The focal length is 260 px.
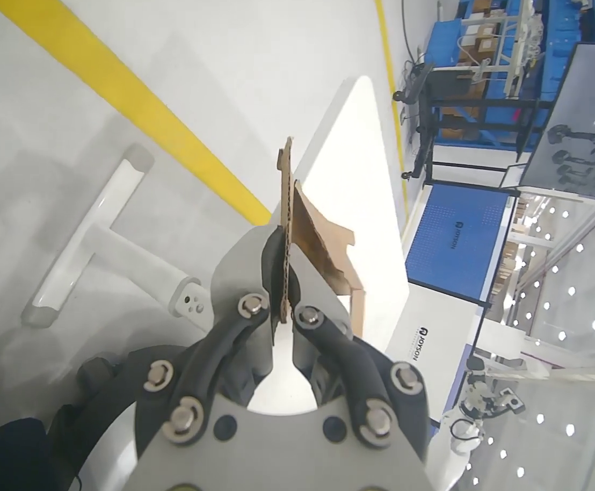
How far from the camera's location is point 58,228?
1.744 feet

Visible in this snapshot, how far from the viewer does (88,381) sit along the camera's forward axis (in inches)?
22.92

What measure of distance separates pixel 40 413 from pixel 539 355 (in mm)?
6131

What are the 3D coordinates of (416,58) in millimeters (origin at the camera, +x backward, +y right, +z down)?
(-2257, 1056, -1651)

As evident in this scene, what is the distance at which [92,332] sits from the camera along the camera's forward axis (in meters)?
0.63

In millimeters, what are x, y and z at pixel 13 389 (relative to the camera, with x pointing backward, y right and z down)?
(-497, -654, 332)

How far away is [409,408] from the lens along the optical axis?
6.5cm

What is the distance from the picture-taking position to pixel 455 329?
120.00 inches

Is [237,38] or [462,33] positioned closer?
[237,38]

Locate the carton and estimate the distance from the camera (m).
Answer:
(313,235), 0.160 m

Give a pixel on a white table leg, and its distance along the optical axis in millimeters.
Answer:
[109,243], 504 millimeters

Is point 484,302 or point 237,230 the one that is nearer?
point 237,230

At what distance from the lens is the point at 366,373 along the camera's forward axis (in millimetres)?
69

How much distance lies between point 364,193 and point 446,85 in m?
2.38

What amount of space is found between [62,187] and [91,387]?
0.48m

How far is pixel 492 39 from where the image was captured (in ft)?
8.64

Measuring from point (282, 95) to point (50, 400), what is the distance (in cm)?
123.4

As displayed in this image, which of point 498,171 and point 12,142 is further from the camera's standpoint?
point 498,171

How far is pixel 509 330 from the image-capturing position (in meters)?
4.42
